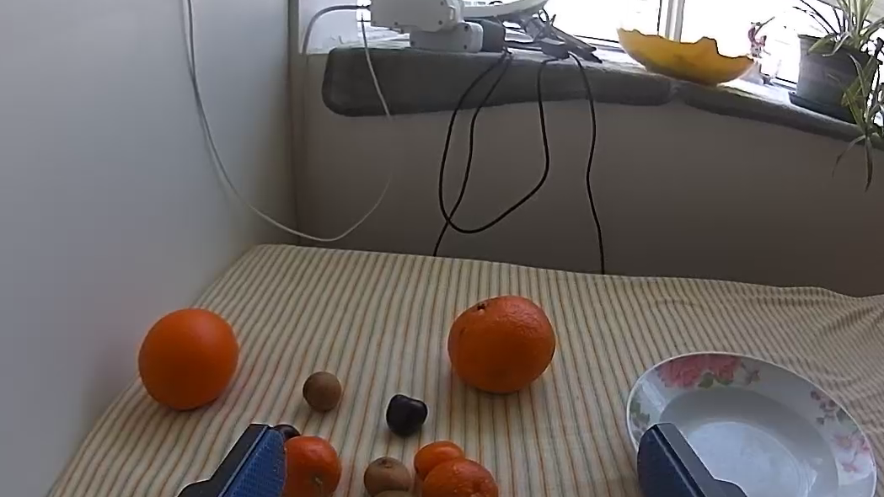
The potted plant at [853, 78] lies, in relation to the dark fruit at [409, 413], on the right side of it in the image.
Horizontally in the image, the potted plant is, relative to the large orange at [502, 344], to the right.
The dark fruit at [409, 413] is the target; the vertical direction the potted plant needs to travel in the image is down.
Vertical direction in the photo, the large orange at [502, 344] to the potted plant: up.
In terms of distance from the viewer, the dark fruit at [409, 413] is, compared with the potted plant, closer.
